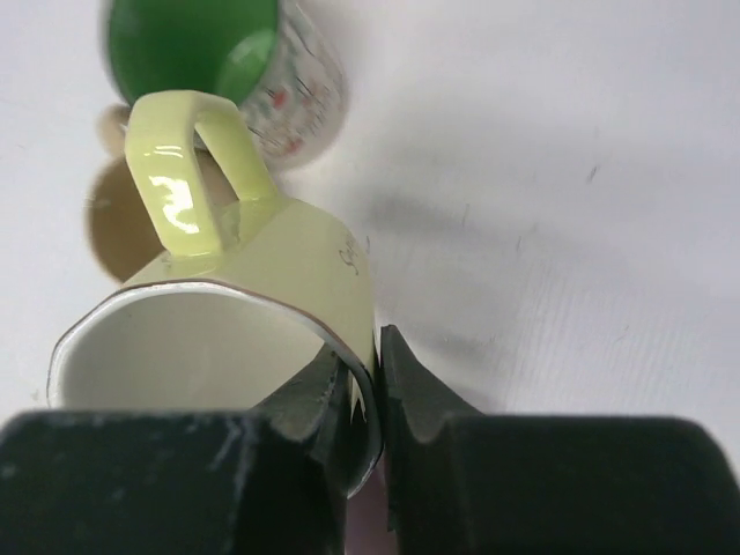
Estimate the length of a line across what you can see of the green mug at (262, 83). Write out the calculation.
Physical size ≈ 13.2 cm
Edge pixels: (116, 83), (343, 83)
Size in pixels = 343 - 116 = 227 px
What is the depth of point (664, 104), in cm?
27.0
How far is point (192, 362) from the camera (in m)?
0.150
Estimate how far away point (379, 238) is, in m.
0.315
